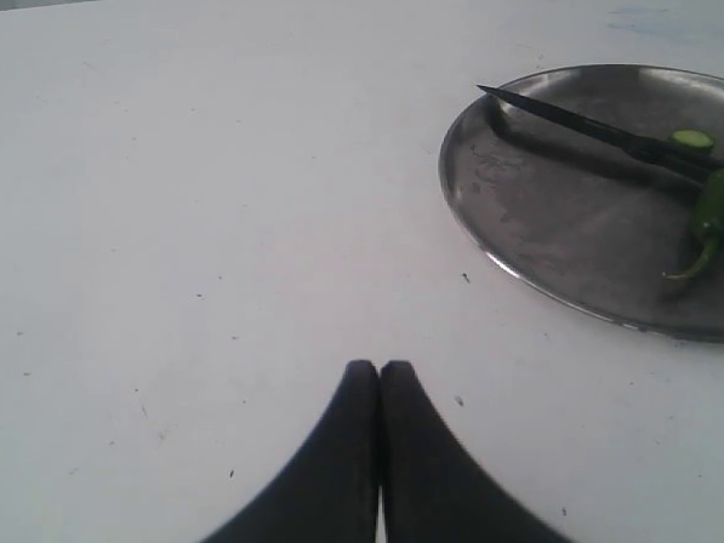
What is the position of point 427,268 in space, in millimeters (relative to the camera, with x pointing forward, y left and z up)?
(295, -33, 2)

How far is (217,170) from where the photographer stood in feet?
1.200

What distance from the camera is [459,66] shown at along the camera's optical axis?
1.443ft

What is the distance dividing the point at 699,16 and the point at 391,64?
0.259 m

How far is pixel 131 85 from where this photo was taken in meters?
0.452

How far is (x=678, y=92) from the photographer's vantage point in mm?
392

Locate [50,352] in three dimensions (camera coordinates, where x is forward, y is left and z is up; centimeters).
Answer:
(27.0, 13.8, -3.5)

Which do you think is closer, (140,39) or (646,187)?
(646,187)

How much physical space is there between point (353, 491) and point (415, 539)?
0.042 ft

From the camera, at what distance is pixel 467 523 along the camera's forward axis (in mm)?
67

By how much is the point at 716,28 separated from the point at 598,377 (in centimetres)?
36.6

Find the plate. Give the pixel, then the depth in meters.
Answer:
[518,223], 0.312 meters

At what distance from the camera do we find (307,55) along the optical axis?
474mm

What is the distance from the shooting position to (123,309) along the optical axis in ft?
0.940

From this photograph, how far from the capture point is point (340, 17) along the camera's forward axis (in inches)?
20.81

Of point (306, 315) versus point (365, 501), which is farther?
point (306, 315)

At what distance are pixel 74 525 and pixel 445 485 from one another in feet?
0.612

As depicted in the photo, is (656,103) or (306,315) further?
(656,103)
